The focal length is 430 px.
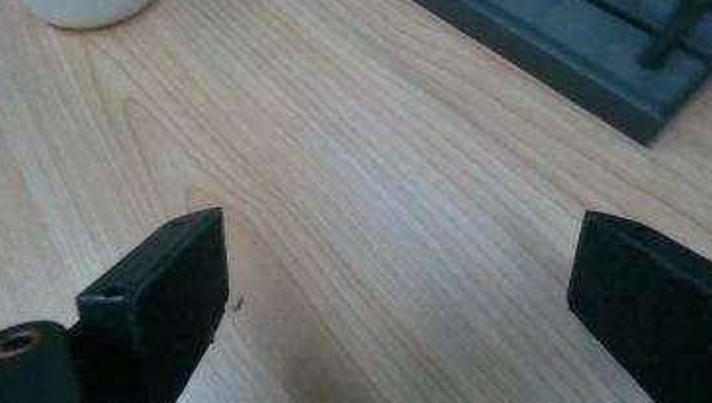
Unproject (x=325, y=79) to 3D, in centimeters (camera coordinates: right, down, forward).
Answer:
(-1.3, -5.2, 18.4)

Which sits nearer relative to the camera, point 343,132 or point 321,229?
point 321,229

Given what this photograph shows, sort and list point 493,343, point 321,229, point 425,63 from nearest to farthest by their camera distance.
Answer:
point 493,343 → point 321,229 → point 425,63

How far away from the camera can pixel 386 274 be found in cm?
13.6

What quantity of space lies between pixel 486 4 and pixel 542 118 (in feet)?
0.18

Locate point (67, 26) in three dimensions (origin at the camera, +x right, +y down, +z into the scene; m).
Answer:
(-0.136, -0.082, 0.201)

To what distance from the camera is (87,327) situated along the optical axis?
0.06m

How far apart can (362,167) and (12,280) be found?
123 mm

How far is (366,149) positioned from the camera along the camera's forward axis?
6.44 inches

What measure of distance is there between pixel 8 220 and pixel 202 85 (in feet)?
0.29

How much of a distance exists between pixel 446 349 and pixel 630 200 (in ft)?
0.28

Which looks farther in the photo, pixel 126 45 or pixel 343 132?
pixel 126 45

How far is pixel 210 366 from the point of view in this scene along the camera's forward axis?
0.401 feet

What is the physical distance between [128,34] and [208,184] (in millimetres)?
103

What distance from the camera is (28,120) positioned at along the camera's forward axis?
175 mm

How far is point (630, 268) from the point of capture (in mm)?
76

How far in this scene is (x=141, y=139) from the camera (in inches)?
6.64

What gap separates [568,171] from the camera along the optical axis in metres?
0.16

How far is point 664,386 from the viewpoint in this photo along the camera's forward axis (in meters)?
0.07

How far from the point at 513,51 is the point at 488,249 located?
0.09 meters

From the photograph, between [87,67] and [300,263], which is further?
[87,67]

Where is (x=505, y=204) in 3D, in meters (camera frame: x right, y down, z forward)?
(0.052, 0.001, 0.149)

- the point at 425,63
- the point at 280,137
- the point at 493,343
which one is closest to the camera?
the point at 493,343
